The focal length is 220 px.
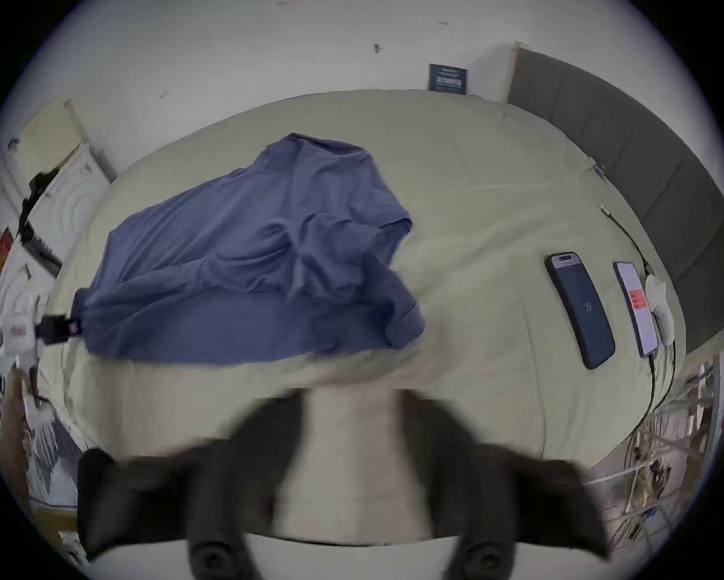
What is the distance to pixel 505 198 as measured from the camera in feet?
0.88

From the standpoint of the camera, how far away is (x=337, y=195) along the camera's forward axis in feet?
0.86

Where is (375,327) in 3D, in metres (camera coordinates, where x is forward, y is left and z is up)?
(0.192, -0.011, -0.032)

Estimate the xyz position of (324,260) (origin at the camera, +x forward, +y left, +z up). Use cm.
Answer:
(20.1, 3.4, 2.7)

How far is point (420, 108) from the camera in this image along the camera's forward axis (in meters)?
0.46

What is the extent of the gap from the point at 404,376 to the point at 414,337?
0.113ft

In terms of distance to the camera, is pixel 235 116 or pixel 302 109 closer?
pixel 302 109

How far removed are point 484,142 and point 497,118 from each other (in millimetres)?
267

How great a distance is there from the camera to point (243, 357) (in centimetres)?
18.4

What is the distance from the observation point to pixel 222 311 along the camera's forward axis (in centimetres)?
20.4

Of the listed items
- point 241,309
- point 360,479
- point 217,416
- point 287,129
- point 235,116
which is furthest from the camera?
point 235,116

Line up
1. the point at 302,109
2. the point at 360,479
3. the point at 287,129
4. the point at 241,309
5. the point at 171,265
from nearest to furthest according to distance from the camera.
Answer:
the point at 360,479 < the point at 241,309 < the point at 171,265 < the point at 287,129 < the point at 302,109

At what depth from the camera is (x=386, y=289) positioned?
192 mm

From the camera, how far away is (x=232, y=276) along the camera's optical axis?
0.699 feet

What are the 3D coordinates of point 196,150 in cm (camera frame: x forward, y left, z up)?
(47.0, 49.6, 42.7)

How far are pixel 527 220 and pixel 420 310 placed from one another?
0.22 metres

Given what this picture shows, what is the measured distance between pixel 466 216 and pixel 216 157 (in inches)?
21.39

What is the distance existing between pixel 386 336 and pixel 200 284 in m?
0.21

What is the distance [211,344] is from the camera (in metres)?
0.19

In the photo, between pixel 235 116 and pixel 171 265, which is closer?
pixel 171 265

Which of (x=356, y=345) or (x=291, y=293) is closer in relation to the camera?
(x=356, y=345)

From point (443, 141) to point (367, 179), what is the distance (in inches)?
8.27

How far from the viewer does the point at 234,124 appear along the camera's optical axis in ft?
1.81
